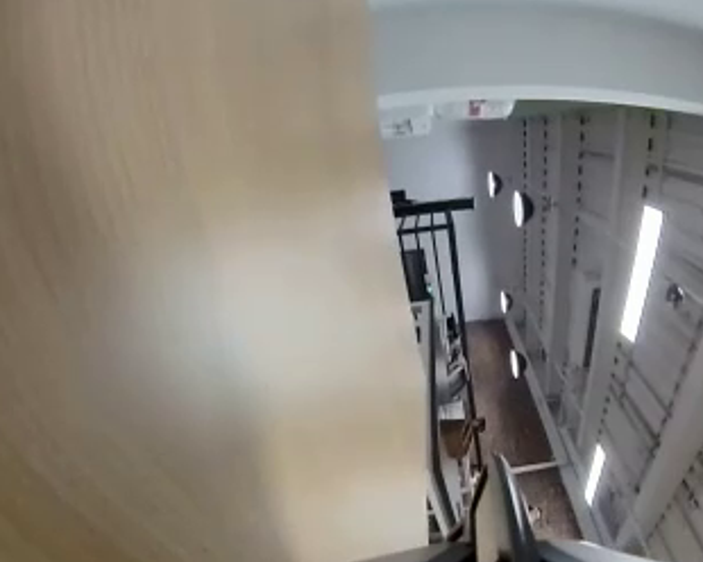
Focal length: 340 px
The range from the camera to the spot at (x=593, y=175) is 398 centimeters.
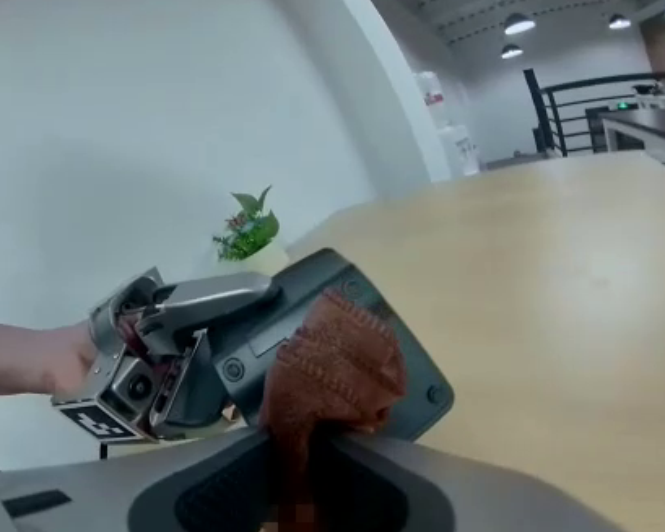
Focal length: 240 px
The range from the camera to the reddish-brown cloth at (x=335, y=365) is 9 centimeters.
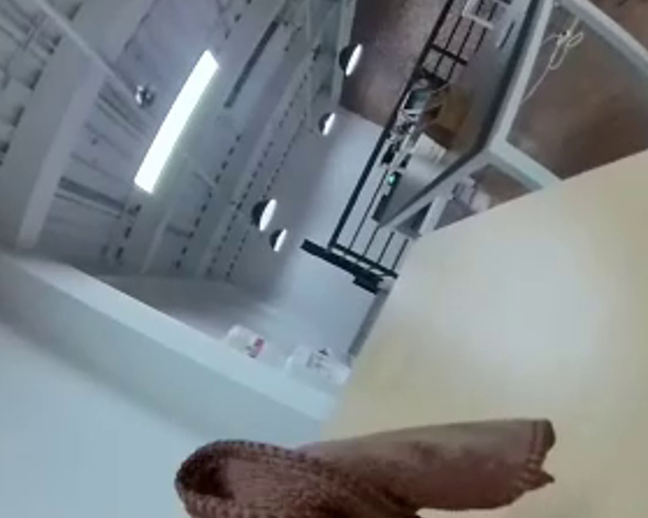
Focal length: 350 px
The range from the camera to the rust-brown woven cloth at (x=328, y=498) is 7 centimeters.
